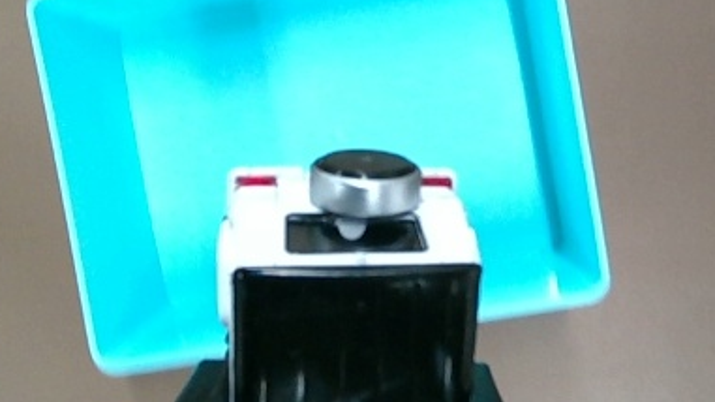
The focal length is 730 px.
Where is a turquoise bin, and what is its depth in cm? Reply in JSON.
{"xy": [406, 34], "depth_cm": 51.1}
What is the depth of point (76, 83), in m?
0.447
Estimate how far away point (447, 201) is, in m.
0.160
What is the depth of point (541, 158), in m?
0.510
